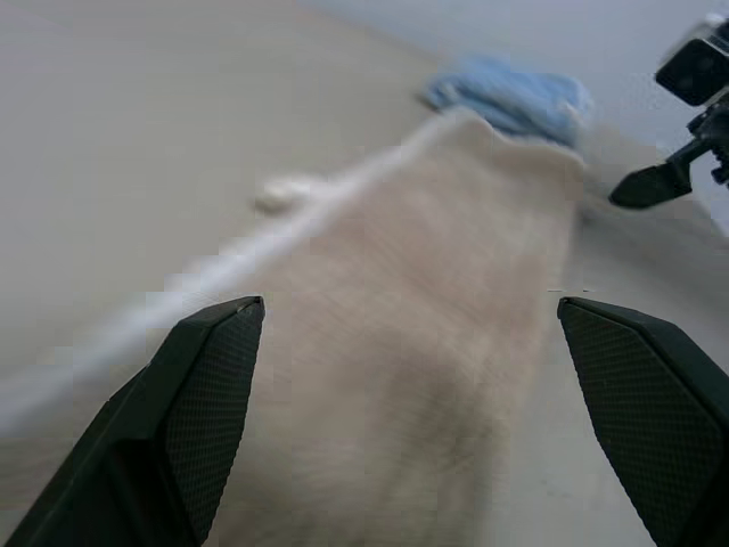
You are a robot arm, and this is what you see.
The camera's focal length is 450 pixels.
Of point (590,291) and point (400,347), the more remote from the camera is point (590,291).
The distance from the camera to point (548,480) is 138mm.
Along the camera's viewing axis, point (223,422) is 77mm out.
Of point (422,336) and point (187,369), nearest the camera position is point (187,369).
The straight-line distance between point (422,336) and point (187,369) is 109mm.
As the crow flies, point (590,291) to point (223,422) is 224mm.
